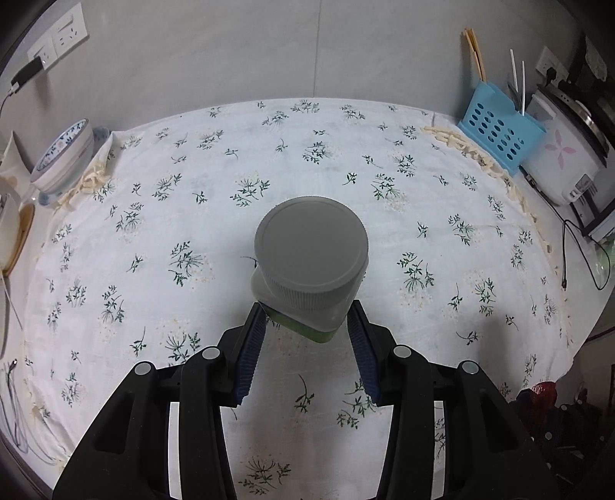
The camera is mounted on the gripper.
(1) Is the surface at (168, 182) nearer the camera than the surface at (227, 377), or is it the reverse?
Solution: The surface at (227, 377).
(2) Guess how far the surface at (461, 95) is from the lens.
Solution: About 33.8 centimetres.
(3) Please tell me the depth of the surface at (441, 341) as seen from the camera.
Solution: About 18.6 centimetres.
(4) The surface at (368, 306) — depth?
Solution: About 20.1 centimetres.
(5) Please tell me the depth of the surface at (244, 447) as seen from the camera.
Solution: About 14.0 centimetres.
